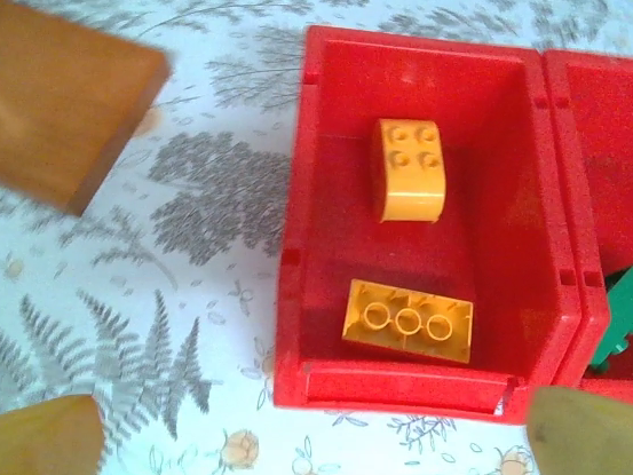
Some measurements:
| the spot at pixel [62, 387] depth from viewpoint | 224 mm |
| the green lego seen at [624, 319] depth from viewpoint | 224 mm |
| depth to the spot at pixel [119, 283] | 247 mm |
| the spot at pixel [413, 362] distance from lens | 222 mm |
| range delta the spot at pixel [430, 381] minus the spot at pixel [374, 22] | -141 mm |
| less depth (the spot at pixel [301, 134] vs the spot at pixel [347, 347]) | the spot at pixel [301, 134] |
